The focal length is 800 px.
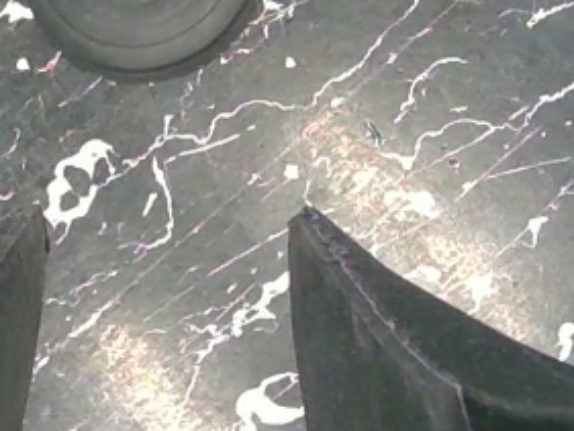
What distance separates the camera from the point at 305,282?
0.429ft

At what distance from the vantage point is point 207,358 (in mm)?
355

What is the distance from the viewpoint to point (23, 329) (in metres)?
0.126

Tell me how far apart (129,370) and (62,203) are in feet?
0.264

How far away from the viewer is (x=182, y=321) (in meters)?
0.356

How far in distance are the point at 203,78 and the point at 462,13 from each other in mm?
118

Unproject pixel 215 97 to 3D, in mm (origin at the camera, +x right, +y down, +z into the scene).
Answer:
(-32, -54, 359)

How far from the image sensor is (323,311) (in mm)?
118

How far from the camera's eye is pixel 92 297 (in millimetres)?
358

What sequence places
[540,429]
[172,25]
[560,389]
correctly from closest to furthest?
[540,429]
[560,389]
[172,25]

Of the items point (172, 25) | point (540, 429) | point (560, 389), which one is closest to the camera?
point (540, 429)

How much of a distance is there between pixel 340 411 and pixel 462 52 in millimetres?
275

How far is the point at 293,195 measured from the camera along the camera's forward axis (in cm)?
35.6

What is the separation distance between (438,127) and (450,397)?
0.966 ft

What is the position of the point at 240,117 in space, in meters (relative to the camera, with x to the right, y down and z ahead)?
(-0.021, -0.044, 0.358)

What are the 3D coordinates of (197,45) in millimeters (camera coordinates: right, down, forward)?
(-39, -74, 345)

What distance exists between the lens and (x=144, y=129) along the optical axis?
0.360m

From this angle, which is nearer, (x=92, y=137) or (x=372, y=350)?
(x=372, y=350)

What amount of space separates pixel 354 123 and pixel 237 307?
95mm

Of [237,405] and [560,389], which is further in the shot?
[237,405]

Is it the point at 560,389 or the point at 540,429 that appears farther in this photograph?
the point at 560,389

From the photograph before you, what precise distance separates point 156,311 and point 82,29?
0.129m

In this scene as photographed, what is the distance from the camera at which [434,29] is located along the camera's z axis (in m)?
0.356
